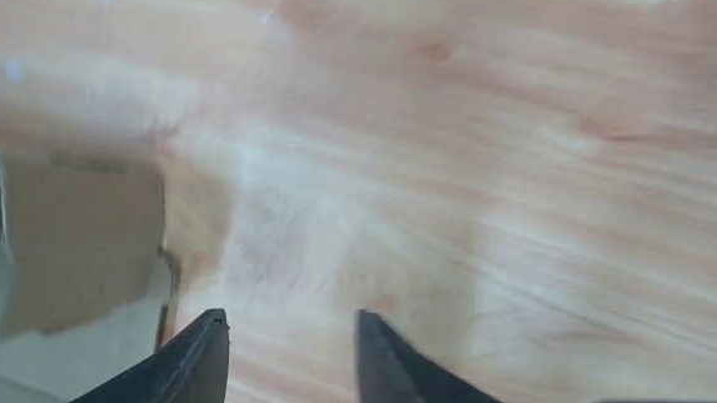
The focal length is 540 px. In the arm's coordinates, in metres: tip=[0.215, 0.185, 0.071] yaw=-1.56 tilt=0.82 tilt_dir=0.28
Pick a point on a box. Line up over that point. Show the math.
Box: pixel (18, 294)
Going straight down, the gripper lands at: (319, 293)
Gap right in the image ≈ -0.069 m
Gap up in the image ≈ 0.010 m
Image right, in the arm's axes = (cos(yaw), sin(yaw)) = (cos(-1.56), sin(-1.56)) = (0.011, -1.000)
Image up, in the arm's axes = (-sin(yaw), cos(yaw)) = (1.000, 0.011)
Move = gap right · image right + gap up · image up = -0.069 · (0.011, -1.000) + 0.010 · (1.000, 0.011) = (0.009, 0.069) m
New position = tip + move = (0.215, 0.185) + (0.009, 0.069) = (0.224, 0.254) m
Distance to move = √(0.009² + 0.069²) = 0.070 m
Lined up before the move (within 0.02 m)? 0.070 ≥ 0.02, so no
